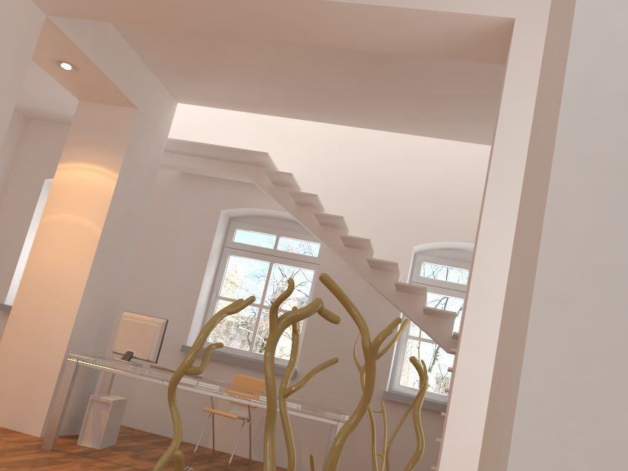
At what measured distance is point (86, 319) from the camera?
5.80 metres

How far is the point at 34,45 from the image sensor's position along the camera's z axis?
451cm

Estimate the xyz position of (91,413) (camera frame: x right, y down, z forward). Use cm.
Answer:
(-190, 152, 557)

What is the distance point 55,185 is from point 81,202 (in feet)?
1.08

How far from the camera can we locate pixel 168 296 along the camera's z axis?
24.8 ft

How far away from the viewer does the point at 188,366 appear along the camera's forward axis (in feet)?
2.68

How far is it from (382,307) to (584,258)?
21.3 ft

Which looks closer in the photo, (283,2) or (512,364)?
(512,364)

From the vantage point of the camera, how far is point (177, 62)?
19.1 feet

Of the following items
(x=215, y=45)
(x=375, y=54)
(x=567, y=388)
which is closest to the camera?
(x=567, y=388)

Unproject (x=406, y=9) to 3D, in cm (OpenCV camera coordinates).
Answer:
(50, -123, 356)

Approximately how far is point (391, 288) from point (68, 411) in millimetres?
3195

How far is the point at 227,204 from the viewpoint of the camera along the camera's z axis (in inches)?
304

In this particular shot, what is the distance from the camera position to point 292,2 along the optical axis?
12.3ft

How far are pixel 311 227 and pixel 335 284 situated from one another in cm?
581

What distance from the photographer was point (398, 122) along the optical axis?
19.8 feet

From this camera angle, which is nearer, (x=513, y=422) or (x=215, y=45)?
(x=513, y=422)

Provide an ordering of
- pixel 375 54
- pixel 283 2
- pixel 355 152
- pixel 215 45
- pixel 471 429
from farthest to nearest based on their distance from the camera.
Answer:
pixel 355 152 → pixel 215 45 → pixel 375 54 → pixel 283 2 → pixel 471 429

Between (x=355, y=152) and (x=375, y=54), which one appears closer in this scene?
(x=375, y=54)

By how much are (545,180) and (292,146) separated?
23.3 feet

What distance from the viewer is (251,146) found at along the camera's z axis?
7868 millimetres

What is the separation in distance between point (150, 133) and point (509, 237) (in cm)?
420

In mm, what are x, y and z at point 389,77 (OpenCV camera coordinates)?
(608, -1266, 5225)
